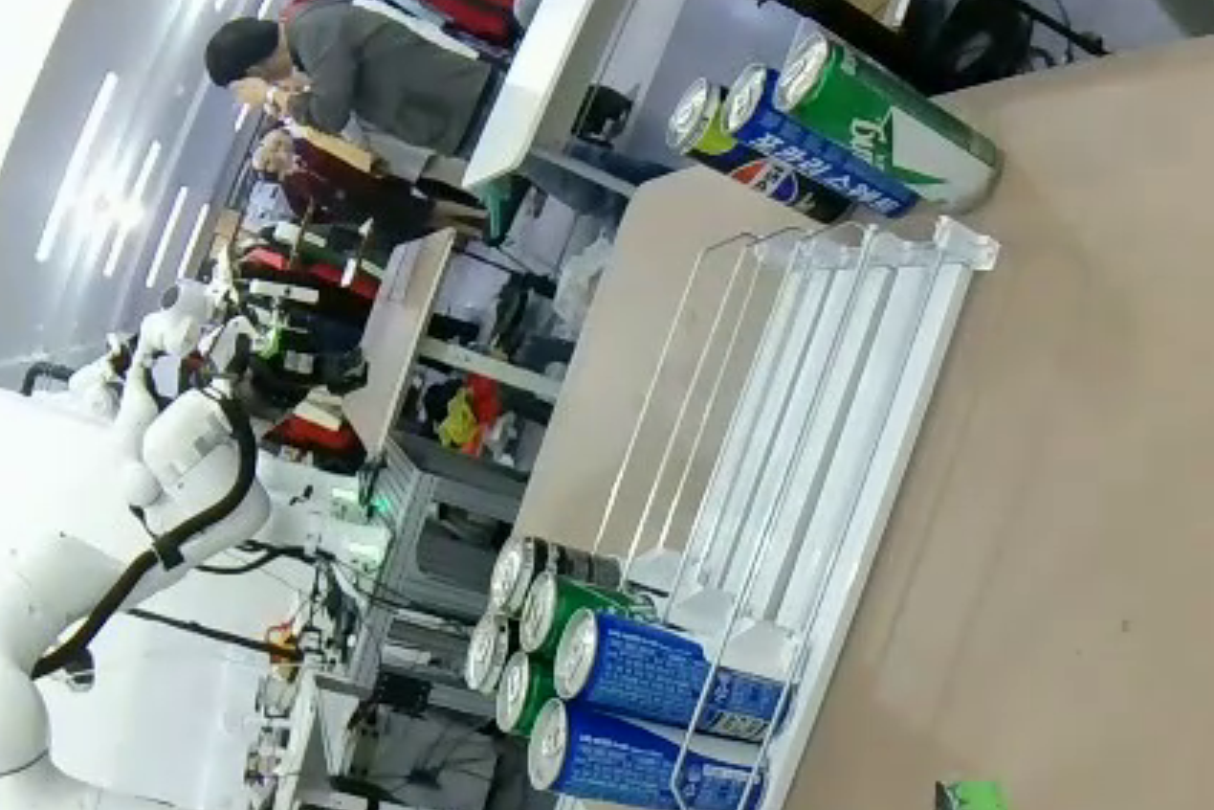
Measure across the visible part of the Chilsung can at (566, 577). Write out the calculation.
Actual size: about 8.8 cm
Opposite edges: (492, 577), (621, 577)
Size in pixels = 621 - 492 = 129 px
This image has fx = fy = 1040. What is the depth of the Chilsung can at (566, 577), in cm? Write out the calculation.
Depth = focal length * actual size / size in pixels = 1040 * 8.8 / 129 = 70.9 cm
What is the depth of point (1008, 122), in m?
0.580
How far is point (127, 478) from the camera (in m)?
1.077
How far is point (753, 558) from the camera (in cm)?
69.1
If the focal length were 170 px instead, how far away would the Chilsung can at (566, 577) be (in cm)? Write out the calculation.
Depth = focal length * actual size / size in pixels = 170 * 8.8 / 129 = 11.6 cm
